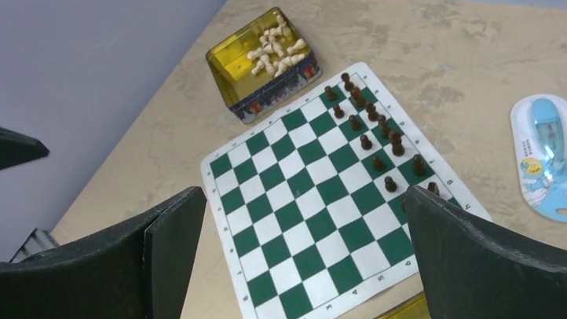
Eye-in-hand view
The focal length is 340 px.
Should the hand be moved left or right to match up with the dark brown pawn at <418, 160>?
right
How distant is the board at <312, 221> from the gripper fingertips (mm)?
roughly 335 mm
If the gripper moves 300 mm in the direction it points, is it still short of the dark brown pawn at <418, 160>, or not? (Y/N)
N
